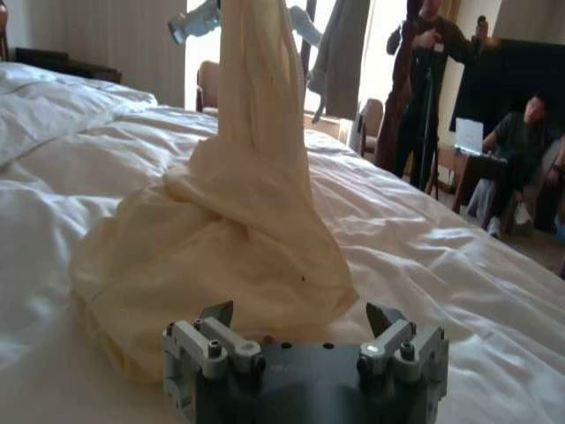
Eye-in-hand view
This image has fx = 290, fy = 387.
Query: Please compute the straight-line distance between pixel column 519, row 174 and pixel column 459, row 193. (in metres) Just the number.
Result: 0.64
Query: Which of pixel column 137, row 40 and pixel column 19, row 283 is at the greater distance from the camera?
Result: pixel column 137, row 40
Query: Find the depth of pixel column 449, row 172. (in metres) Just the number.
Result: 3.81
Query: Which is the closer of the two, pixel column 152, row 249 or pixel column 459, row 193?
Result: pixel column 152, row 249
